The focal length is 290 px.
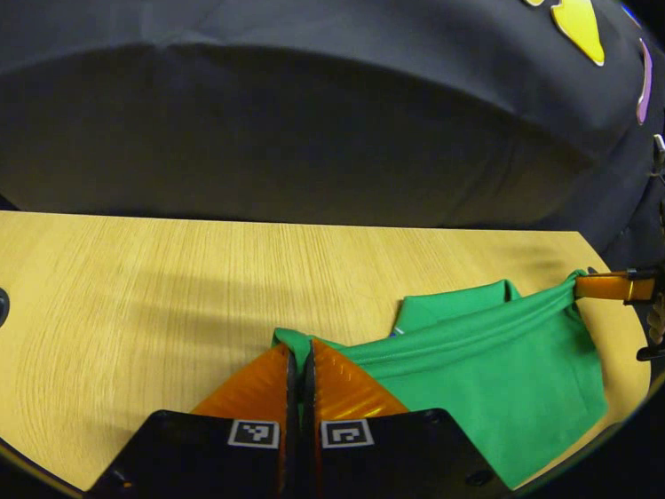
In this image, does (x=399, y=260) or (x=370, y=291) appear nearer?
(x=370, y=291)

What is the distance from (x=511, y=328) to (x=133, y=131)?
1.193 ft

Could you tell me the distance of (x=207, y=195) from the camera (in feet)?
0.72

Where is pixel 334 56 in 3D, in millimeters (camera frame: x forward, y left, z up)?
(146, -5, 144)

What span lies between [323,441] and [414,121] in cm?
23.3

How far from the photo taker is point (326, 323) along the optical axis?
0.19 metres

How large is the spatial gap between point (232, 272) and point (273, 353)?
0.10 metres

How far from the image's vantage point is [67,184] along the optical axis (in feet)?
0.54

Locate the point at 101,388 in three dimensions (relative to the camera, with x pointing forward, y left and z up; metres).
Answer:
(0.105, 0.131, -0.098)

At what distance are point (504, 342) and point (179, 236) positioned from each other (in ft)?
0.99

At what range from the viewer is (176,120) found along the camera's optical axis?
0.16 meters

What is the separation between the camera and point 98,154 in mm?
156

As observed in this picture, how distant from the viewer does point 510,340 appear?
0.682 ft

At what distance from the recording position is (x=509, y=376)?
178 mm

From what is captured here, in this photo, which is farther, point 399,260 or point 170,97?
point 399,260

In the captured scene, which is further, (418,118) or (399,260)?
(399,260)

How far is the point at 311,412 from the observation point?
0.08 m
